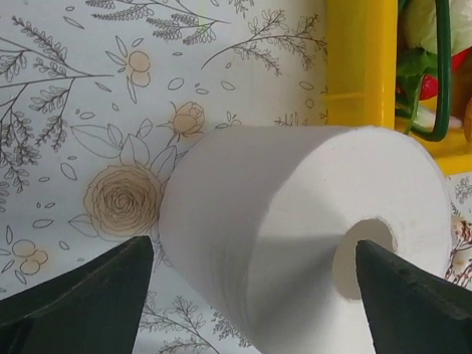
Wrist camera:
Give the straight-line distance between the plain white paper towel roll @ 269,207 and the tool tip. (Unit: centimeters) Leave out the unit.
2.4
